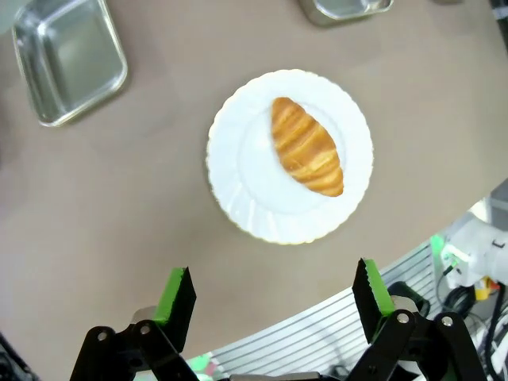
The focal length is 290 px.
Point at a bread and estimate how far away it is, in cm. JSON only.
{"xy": [306, 147], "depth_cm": 32.7}
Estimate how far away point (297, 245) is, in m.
0.399
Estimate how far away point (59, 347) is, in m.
0.367
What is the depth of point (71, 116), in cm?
27.3
